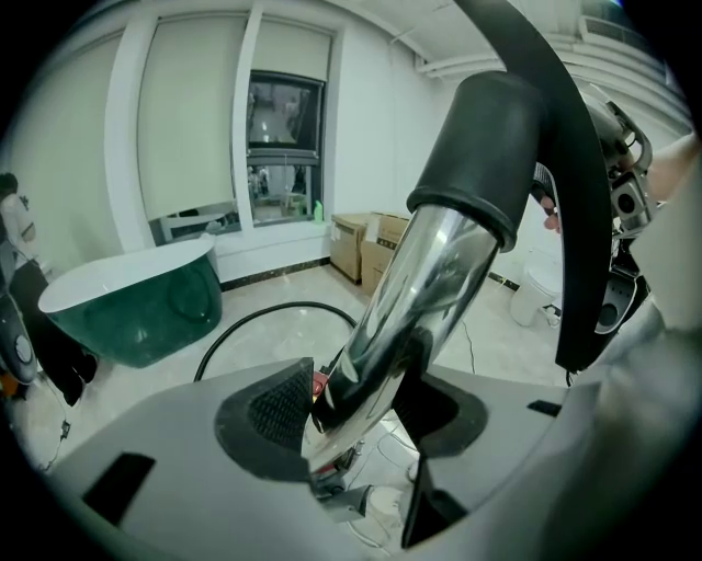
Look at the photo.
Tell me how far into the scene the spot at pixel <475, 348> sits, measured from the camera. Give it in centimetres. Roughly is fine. 88 centimetres
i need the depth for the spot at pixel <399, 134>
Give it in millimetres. 1501 millimetres
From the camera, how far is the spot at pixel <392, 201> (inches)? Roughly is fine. 74 inches
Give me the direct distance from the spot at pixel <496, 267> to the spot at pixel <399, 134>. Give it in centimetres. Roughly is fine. 194 centimetres
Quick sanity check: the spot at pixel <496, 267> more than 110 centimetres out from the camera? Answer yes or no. Yes
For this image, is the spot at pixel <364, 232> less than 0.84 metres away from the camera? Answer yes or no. No
